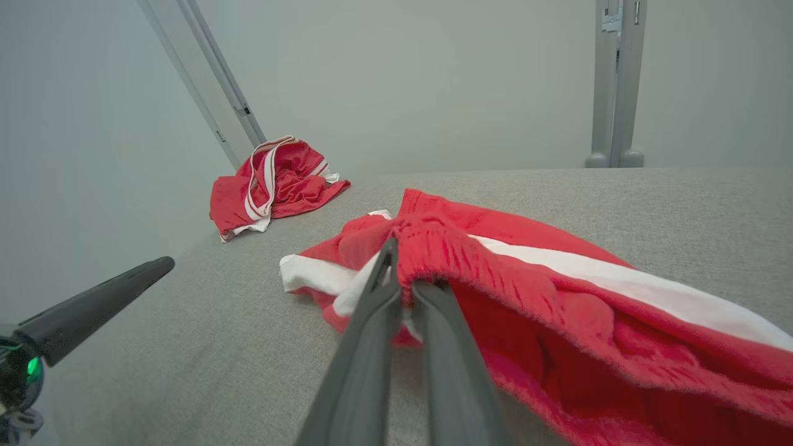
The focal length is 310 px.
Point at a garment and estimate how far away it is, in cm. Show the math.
Pixel: (282, 184)
Edge pixels: (210, 209), (325, 161)
Span in the image = sqrt((325 - 210)^2 + (209 - 161)^2) = 125 px
Actual span ≈ 19.3 cm
Distance from the camera = focal length * actual span / span in the image = 310 * 19.3 / 125 = 47.9 cm
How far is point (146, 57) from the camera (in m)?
0.73
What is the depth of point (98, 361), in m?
0.31
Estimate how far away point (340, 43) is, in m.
0.71
